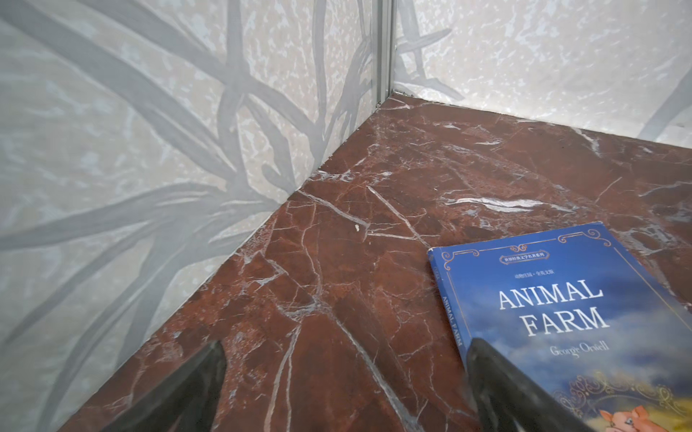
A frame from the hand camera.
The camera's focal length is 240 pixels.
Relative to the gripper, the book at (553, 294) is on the right.
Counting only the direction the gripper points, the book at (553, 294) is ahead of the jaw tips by 7.7 cm.
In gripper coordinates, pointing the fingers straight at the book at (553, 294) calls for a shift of 16.1 cm to the right and 4.7 cm down.
